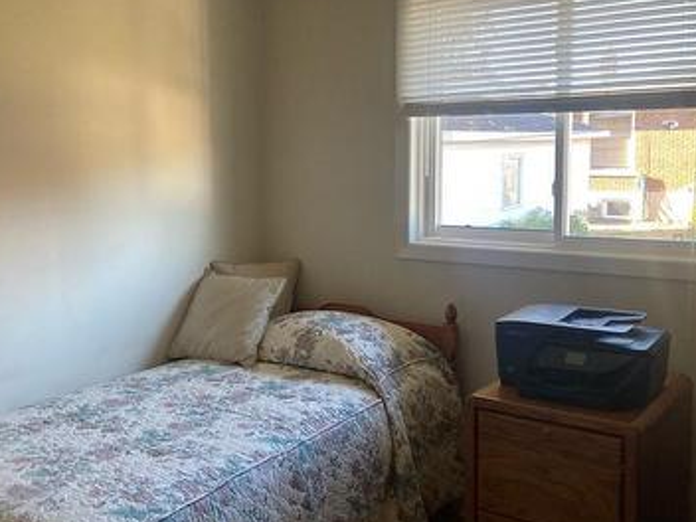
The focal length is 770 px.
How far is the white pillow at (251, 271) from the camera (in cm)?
333.8
